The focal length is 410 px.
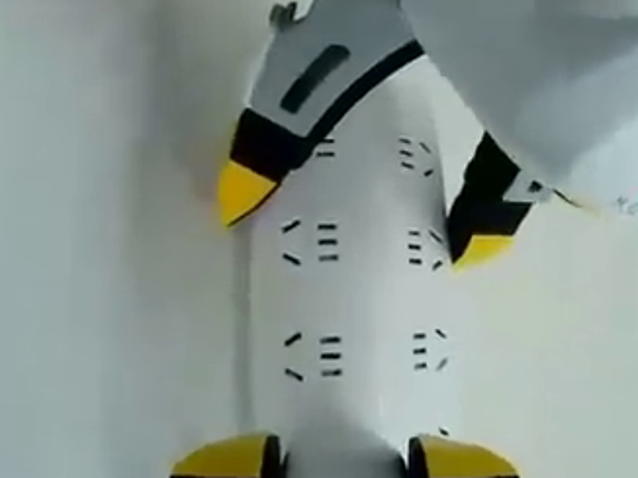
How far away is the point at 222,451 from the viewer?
3.50 inches

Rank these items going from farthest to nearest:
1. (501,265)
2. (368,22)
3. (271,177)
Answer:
1. (501,265)
2. (271,177)
3. (368,22)

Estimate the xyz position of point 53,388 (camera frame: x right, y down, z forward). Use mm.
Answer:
(-114, 61, 142)

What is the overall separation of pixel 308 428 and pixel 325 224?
8.0cm

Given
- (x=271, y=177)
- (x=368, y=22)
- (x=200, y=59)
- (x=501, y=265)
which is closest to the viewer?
(x=368, y=22)

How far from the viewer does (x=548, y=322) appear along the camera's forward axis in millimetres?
227

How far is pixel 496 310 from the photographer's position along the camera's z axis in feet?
0.709

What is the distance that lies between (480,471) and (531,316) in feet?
0.571

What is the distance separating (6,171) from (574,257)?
343 millimetres

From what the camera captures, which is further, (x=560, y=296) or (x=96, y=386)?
(x=560, y=296)

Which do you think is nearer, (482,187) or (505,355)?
(482,187)

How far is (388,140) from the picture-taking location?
7.27 inches

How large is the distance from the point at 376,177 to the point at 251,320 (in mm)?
82

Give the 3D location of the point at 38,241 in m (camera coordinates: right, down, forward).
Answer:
(-0.126, -0.001, 0.154)

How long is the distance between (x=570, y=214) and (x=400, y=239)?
6.67 inches

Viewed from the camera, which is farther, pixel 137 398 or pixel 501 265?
pixel 501 265

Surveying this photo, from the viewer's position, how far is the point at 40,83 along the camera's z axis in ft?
0.554

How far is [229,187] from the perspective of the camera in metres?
0.151

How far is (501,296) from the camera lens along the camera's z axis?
8.65 inches

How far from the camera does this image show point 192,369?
16.3 centimetres

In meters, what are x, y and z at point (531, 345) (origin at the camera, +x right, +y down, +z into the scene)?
(0.127, 0.063, 0.219)

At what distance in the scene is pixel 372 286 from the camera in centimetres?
16.4

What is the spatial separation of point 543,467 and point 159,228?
25.8cm
